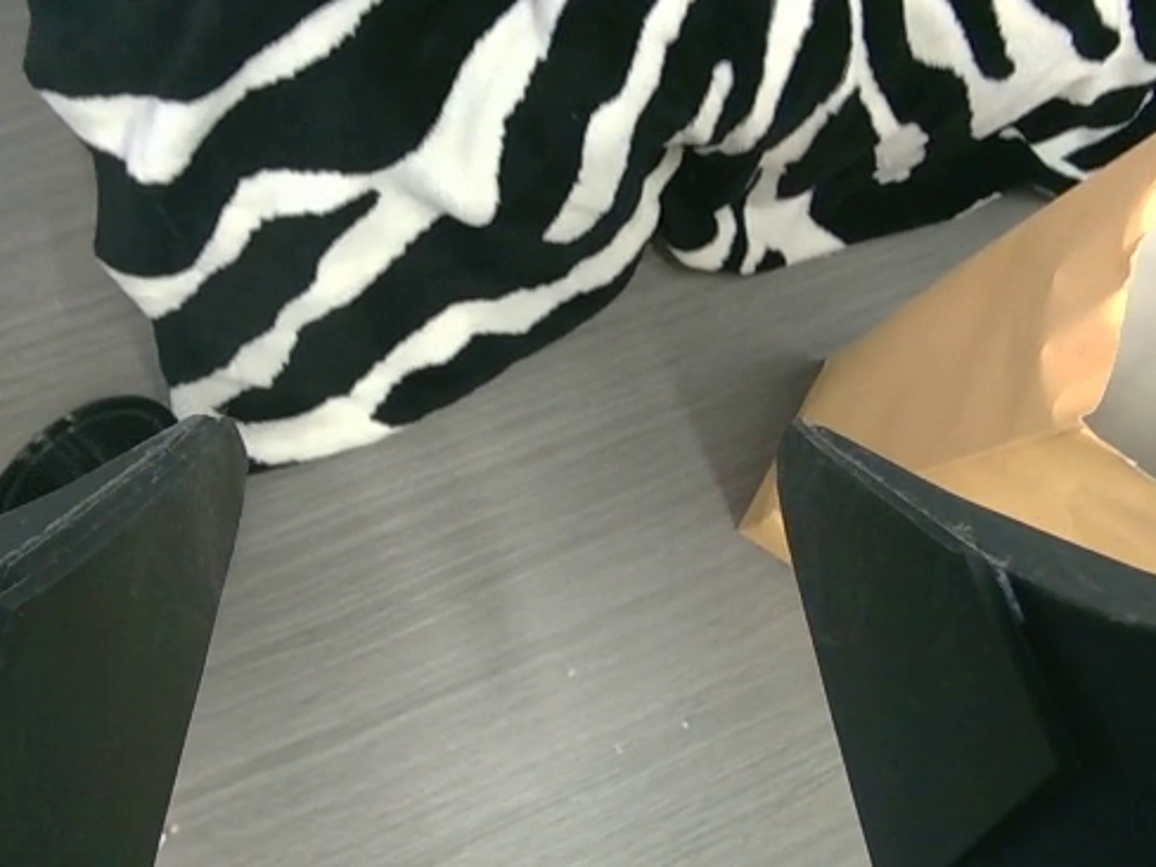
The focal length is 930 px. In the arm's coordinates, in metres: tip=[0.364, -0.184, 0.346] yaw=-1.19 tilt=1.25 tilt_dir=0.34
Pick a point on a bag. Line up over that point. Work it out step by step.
Bag: pixel (1083, 382)
Spot straight below the gripper: (451, 605)
Offset right in the image ~ 0.153 m
Offset up in the image ~ 0.033 m
Image right, in the arm's axes = (cos(yaw), sin(yaw)) = (cos(-1.19), sin(-1.19)) = (0.372, -0.928)
Image up, in the arm's axes = (-sin(yaw), cos(yaw)) = (0.928, 0.372)
Move = offset right * image right + offset up * image up = 0.153 * (0.372, -0.928) + 0.033 * (0.928, 0.372) = (0.088, -0.130) m
Goal = tip + move = (0.364, -0.184) + (0.088, -0.130) = (0.452, -0.314) m
Distance to move = sqrt(0.088**2 + (-0.130)**2) = 0.157 m
Already lined up (within 0.02 m)? 0.157 >= 0.02, so no
